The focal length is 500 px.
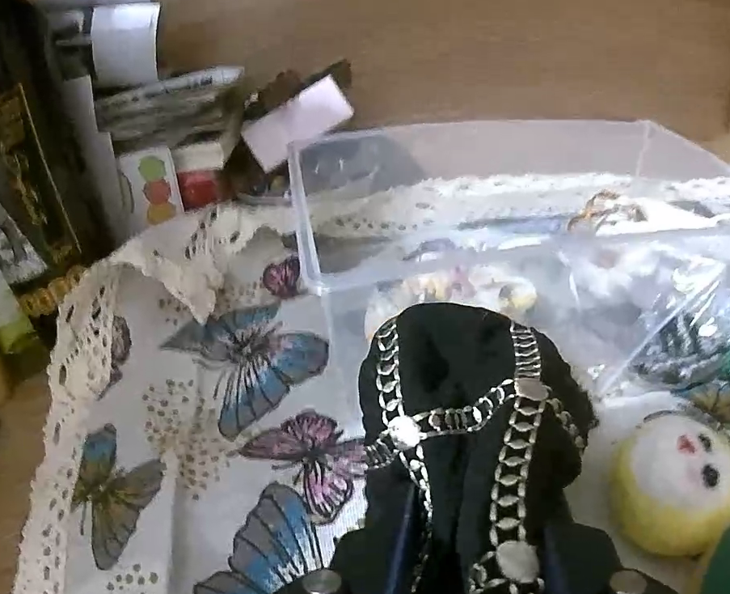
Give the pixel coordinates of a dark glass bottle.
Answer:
(4,108)

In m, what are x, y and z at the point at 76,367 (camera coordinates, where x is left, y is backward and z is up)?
(0.155, -0.230, -0.030)

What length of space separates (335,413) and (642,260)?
0.457 feet

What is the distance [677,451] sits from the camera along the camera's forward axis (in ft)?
0.41

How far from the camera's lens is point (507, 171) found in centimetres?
32.8

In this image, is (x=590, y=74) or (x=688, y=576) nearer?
(x=688, y=576)

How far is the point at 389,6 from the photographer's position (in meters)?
0.35

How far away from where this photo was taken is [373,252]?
31.0 centimetres

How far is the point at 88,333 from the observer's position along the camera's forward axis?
0.779 feet

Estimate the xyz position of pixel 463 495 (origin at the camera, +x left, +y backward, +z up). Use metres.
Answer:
(-0.020, -0.098, -0.042)

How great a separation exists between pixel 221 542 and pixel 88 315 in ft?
0.49

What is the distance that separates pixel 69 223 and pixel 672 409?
301mm

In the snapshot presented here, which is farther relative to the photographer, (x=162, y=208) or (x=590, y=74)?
(x=590, y=74)

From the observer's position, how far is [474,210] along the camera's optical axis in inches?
13.74

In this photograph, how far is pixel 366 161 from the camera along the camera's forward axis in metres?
0.30

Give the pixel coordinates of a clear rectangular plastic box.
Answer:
(348, 230)

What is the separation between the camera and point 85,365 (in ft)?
0.76

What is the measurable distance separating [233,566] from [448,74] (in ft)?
1.27

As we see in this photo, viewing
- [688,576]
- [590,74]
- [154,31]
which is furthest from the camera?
[590,74]
